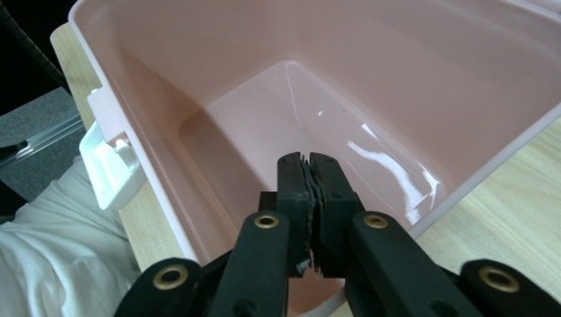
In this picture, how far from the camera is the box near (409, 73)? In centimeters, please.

About 19.3 cm.

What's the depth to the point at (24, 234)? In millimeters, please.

About 281 mm.

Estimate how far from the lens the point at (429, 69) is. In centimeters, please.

About 17.8 cm.

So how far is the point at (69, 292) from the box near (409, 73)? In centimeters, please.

About 30.3 cm.

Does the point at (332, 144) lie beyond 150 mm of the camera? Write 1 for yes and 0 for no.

1

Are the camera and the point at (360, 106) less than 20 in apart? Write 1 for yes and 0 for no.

1

